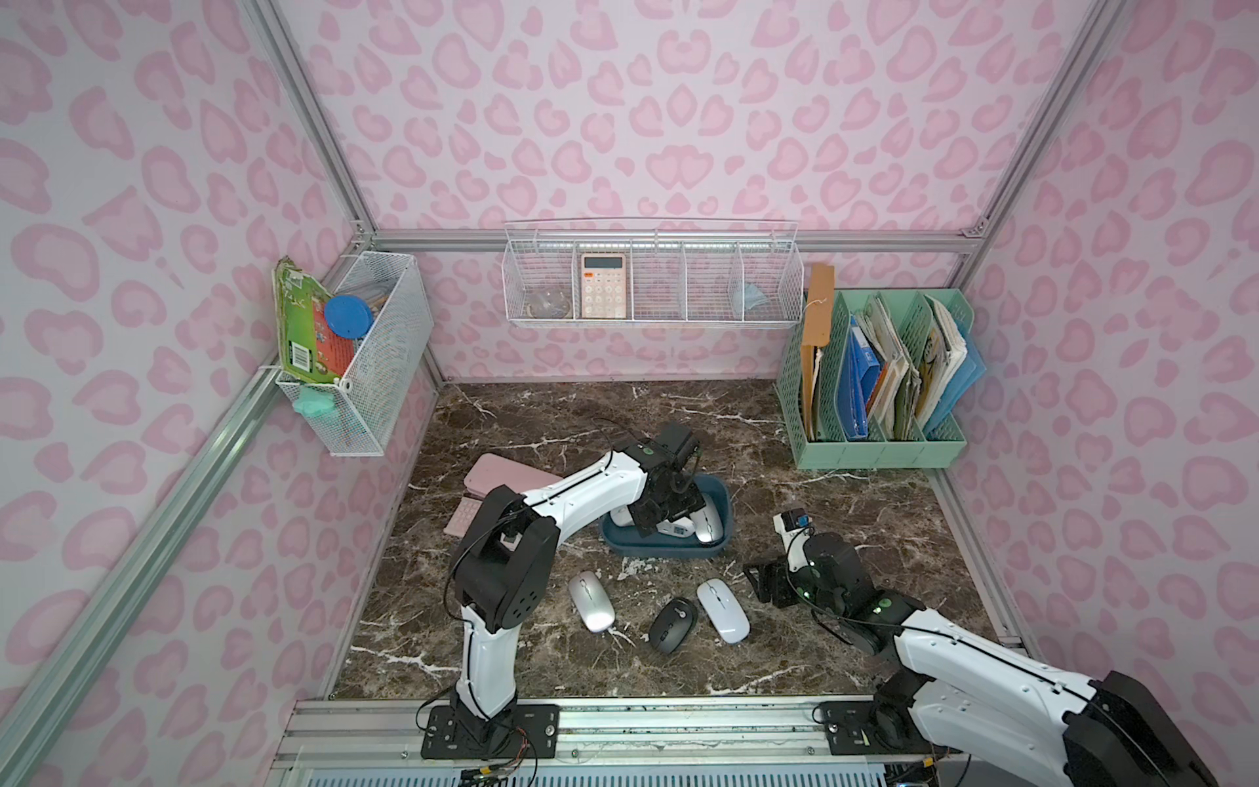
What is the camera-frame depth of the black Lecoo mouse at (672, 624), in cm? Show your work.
Edges: (657, 650), (686, 599)
Actual size ≈ 9.4 cm
Size in pixels = √((686 − 657)² + (650 − 599)²) = 59 px
Focal length ≈ 490 px
Distance = focal length × actual size / size in pixels = 490 × 9.4 / 59 = 78.1 cm
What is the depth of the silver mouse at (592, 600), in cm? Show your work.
Edges: (577, 570), (607, 630)
Actual size ≈ 11.6 cm
Size in pixels = √((607 − 577)² + (630 − 570)²) = 67 px
Distance = focal length × actual size / size in pixels = 490 × 11.6 / 67 = 84.8 cm
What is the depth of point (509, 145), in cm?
85.6
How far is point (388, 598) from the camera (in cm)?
88.8
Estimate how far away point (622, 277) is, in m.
0.956
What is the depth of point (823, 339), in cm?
81.9
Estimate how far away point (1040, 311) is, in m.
0.862
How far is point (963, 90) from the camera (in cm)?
79.5
